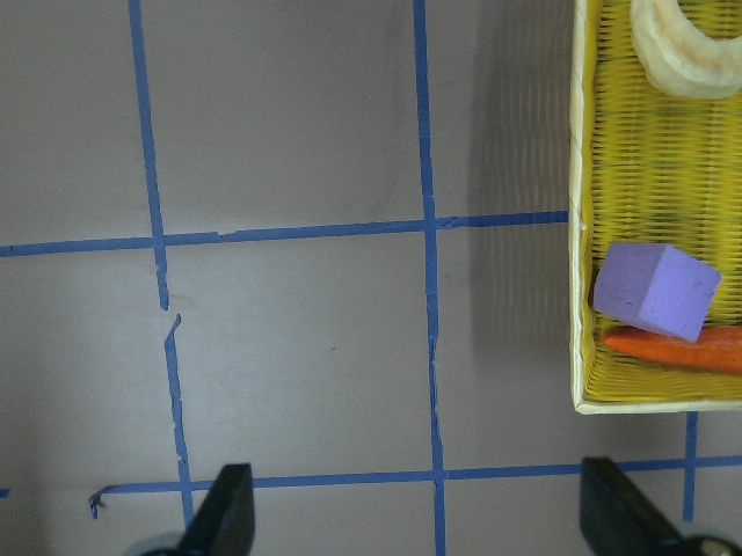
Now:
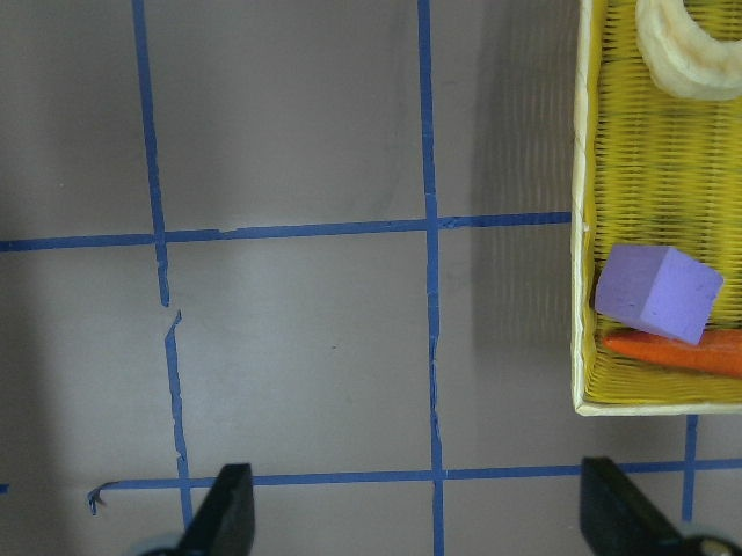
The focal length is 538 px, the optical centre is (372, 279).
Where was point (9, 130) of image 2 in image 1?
[7, 135]
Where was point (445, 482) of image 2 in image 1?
[446, 482]
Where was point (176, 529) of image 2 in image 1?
[177, 531]
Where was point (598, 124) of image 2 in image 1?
[595, 123]
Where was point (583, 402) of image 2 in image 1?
[583, 401]
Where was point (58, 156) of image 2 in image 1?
[56, 161]
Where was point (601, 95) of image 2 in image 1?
[596, 94]
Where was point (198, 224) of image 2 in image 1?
[197, 227]
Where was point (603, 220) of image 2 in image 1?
[600, 219]
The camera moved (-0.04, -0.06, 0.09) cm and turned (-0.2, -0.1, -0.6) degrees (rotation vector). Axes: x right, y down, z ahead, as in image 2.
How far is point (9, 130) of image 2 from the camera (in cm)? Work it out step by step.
Same point in image 1: (7, 135)
Lens distortion: small
Without the rotation = (7, 135) rotated by (0.2, 0.1, 0.6) degrees = (10, 129)
Shift in x = 10 − 9 = 1 px, too small to triangulate
Depth ≈ 46.8 cm
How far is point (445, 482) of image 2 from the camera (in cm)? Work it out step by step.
Same point in image 1: (446, 482)
Lens distortion: small
Without the rotation = (446, 482) rotated by (0.2, 0.1, 0.6) degrees = (445, 481)
Shift in y = 481 − 482 = -1 px, too small to triangulate
Depth ≈ 50.1 cm
